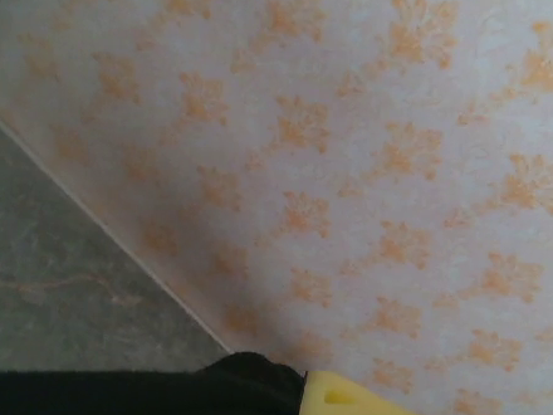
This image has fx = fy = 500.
Work out how far the point at x=59, y=4 is from the camera's viewpoint. Answer in mm. Reply in plain English.
The scene depth at the point at x=59, y=4 is 454 mm.
Work out how far the point at x=67, y=198 is from the camera's viewpoint. Answer in mm. Reply in plain English.
The scene depth at the point at x=67, y=198 is 566 mm.
Work out how far the point at x=517, y=172 is from the camera's viewpoint. Answer in mm. Reply in plain English.
The scene depth at the point at x=517, y=172 is 366 mm.
Work out how far the point at x=254, y=294 is from the camera's viewpoint. Answer in mm. Reply in plain English.
The scene depth at the point at x=254, y=294 is 566 mm.
